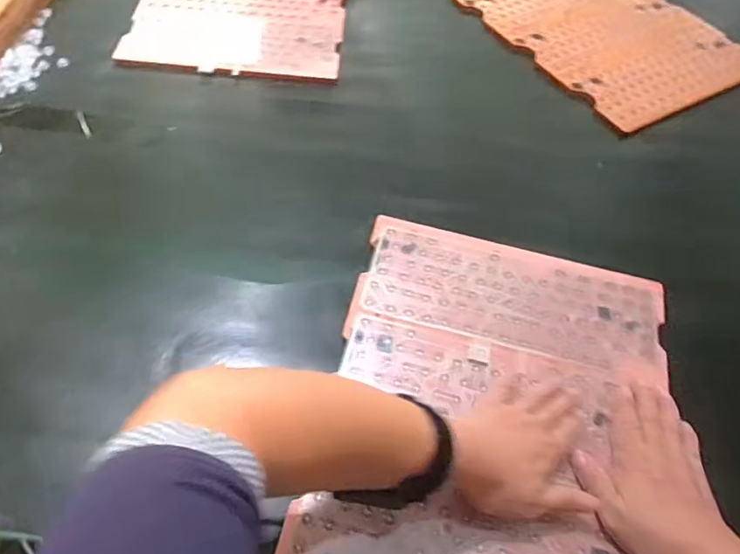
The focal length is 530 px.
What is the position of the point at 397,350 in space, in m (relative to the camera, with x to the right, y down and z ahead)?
(0.025, 0.074, 0.515)

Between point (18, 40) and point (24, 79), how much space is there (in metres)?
0.085

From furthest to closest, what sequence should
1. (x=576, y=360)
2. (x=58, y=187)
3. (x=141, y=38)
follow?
(x=141, y=38), (x=58, y=187), (x=576, y=360)

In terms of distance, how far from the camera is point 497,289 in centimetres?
56.9

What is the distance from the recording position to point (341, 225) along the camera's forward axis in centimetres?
60.2

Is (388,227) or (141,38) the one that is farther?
(141,38)

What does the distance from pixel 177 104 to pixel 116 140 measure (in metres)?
0.094

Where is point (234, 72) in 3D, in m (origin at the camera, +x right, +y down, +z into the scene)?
(-0.188, -0.279, 0.732)

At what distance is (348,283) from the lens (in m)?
0.552

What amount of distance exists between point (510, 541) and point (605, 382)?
0.579 ft

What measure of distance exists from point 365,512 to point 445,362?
161 mm

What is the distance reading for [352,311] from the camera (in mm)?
534

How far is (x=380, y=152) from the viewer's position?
66.9 cm

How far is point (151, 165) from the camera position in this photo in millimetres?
629

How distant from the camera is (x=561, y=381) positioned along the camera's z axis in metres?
0.507

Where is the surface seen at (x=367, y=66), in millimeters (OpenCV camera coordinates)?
(-6, -288, 757)

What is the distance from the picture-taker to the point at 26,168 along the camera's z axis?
0.604m

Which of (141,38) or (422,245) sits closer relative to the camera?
(422,245)

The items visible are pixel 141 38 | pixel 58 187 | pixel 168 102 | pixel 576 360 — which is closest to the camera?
pixel 576 360

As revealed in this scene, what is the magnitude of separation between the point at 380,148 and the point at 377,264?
0.585ft

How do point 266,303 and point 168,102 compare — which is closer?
point 266,303

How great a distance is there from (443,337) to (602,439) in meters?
0.165

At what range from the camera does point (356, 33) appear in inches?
31.87
